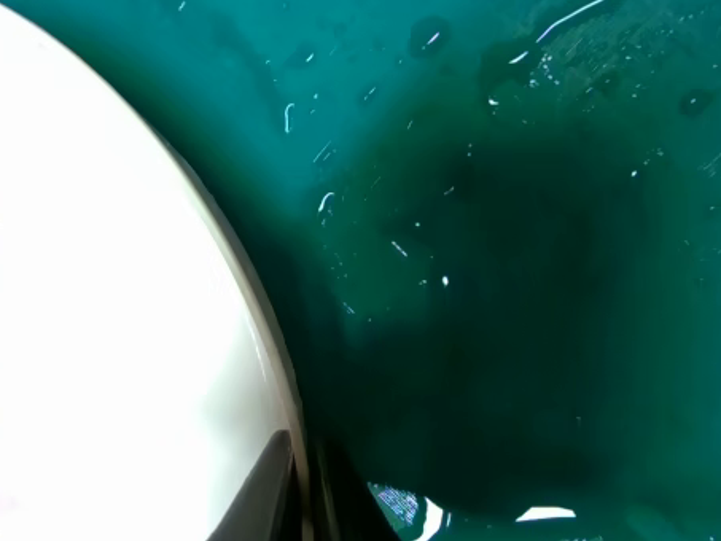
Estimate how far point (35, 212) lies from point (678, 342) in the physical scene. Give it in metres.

Around 0.122 metres.

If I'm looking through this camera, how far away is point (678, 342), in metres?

Around 0.083 metres.

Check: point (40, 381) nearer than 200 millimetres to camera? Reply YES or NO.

YES.

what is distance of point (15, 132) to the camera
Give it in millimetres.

Around 102 millimetres.

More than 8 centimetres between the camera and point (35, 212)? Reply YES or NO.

YES.

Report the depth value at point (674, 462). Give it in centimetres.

Around 8.6 centimetres.

